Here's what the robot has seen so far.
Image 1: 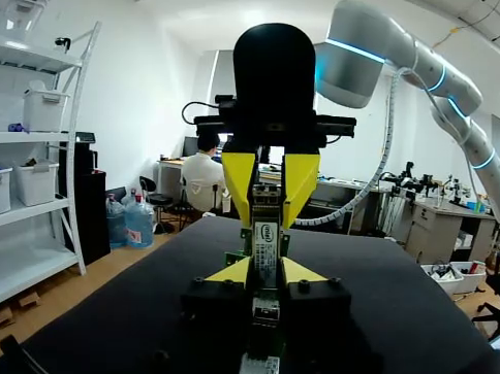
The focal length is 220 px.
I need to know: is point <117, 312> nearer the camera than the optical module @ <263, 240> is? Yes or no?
No.

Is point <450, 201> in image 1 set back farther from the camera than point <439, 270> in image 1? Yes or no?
Yes.

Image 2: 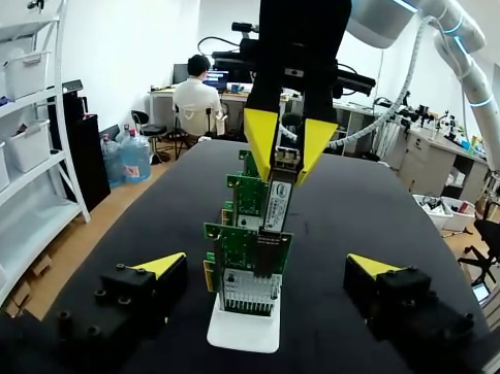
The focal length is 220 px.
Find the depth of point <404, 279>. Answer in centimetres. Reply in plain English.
Estimated at 6.3 centimetres.

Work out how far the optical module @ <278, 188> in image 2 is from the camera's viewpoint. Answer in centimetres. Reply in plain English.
I'd say 13.3 centimetres.

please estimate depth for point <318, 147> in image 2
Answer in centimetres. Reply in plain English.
15.1 centimetres.

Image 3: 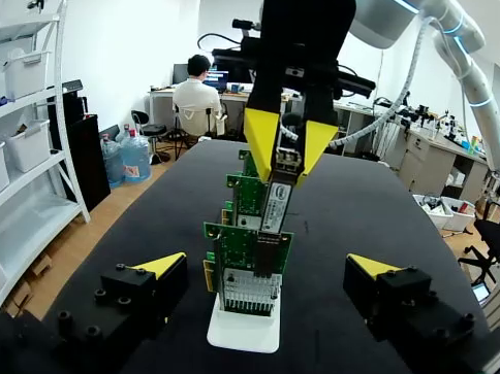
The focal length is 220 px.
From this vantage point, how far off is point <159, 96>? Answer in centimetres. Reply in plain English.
I'd estimate 260.0 centimetres.

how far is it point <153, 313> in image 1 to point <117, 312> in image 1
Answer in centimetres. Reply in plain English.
Looks like 5.9 centimetres.

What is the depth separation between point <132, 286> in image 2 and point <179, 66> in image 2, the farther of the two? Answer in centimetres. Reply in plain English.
275.0 centimetres.

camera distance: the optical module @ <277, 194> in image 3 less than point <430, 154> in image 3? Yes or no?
Yes.

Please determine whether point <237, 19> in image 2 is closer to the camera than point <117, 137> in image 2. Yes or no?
No.

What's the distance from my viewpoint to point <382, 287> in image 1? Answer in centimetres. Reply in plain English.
Around 36.7 centimetres.

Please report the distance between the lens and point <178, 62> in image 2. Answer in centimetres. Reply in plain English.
About 284.1 centimetres.

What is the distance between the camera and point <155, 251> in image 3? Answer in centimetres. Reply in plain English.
That's 30.7 centimetres.

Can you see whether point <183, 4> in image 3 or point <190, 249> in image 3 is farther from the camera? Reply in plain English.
Point <183, 4> in image 3, I'd say.

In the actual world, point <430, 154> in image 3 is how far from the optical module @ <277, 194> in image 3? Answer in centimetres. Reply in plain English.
My estimate is 201.6 centimetres.

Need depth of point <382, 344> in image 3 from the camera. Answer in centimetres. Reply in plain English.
Roughly 17.8 centimetres.

